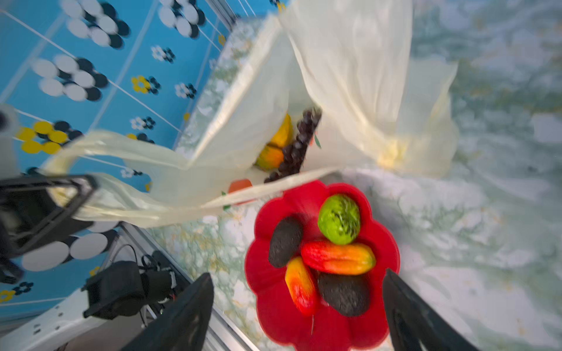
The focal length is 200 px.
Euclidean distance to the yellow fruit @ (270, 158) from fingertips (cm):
32
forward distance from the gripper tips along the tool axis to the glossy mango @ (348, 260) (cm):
14
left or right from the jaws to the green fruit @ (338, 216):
right
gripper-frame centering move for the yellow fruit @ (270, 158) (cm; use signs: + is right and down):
[-5, 7]
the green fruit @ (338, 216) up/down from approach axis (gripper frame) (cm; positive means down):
10
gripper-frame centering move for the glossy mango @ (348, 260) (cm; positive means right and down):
[8, 16]
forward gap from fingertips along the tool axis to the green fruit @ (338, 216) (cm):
17
